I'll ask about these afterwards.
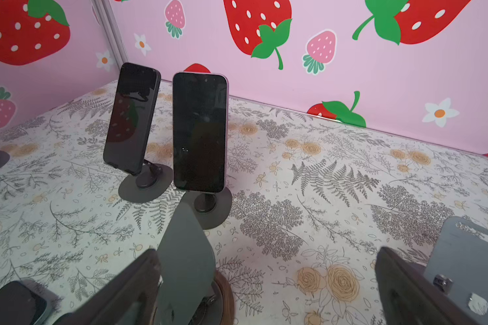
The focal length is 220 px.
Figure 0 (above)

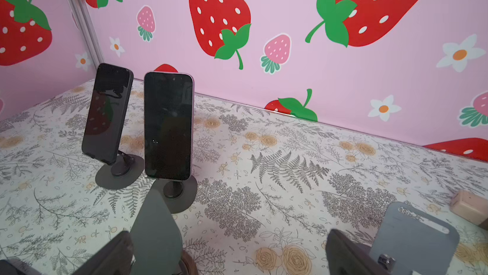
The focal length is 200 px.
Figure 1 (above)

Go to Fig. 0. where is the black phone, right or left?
Left
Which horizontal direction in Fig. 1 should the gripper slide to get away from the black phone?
Right
